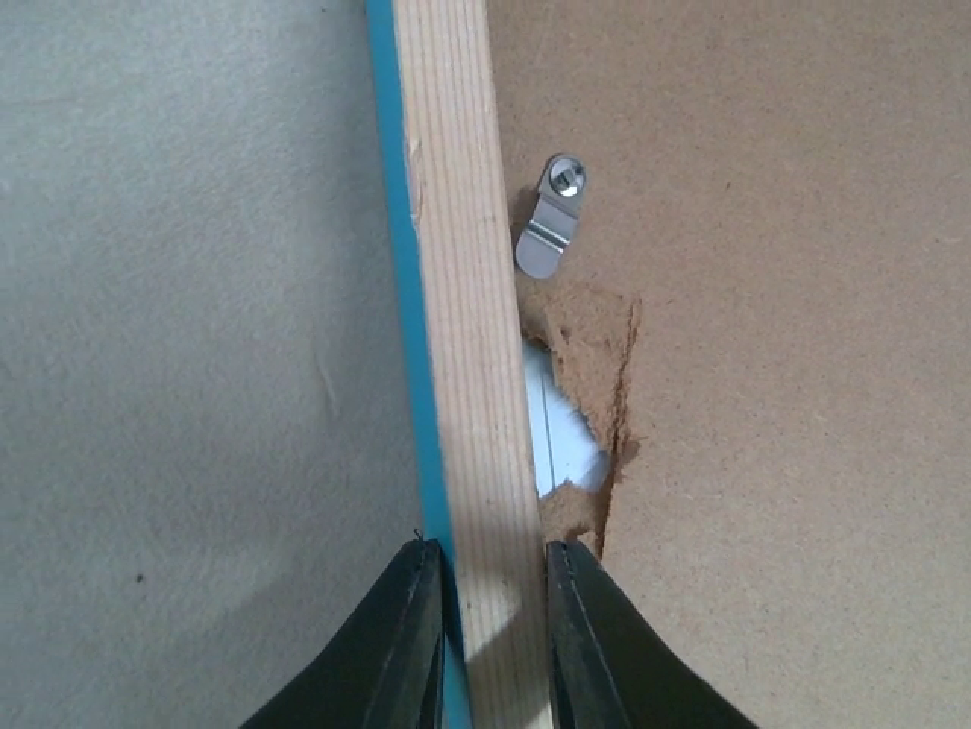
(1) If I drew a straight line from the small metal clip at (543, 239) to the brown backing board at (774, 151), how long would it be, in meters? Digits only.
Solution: 0.060
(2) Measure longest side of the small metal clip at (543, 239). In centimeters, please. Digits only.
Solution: 2.4
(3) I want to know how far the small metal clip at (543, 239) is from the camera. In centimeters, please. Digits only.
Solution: 11.1
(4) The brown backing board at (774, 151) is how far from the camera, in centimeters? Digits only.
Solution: 12.9
